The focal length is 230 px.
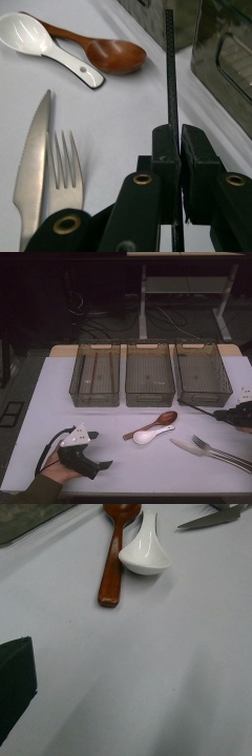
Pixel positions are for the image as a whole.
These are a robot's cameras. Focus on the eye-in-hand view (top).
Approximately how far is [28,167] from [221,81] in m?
0.157

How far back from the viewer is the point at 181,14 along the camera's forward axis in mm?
189

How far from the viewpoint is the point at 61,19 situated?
27.8cm

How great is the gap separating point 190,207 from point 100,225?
0.102ft

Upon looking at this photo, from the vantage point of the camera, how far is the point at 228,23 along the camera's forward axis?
13.3 cm

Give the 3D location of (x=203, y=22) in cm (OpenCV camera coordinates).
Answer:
(5.5, -7.4, 15.8)

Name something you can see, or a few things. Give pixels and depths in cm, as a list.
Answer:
- knife [33, 158]: 18.0 cm

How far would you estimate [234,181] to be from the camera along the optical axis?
0.217ft

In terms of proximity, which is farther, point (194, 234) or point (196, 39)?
point (196, 39)

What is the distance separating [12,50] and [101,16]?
105 millimetres

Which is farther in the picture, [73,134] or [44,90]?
[44,90]

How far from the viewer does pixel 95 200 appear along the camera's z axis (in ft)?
0.521

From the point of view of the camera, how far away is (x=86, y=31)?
258mm

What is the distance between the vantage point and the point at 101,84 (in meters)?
0.213

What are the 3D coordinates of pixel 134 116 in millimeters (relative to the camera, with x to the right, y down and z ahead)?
(7, -8, 190)

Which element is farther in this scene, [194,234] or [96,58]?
[96,58]

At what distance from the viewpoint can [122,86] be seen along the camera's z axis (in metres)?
0.209

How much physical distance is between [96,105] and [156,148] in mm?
128
